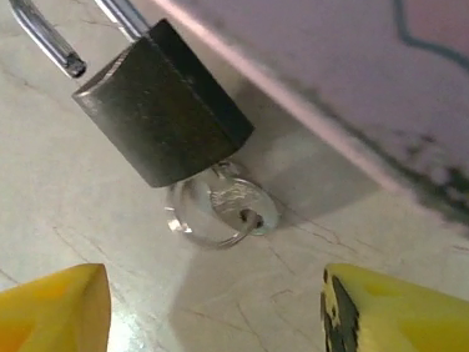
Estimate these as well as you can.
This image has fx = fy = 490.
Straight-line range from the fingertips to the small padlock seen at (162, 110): 35 millimeters.
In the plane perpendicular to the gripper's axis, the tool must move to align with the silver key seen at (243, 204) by 7 millimeters right and 2 millimeters up.
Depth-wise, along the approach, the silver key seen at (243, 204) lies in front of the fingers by 24 millimeters.
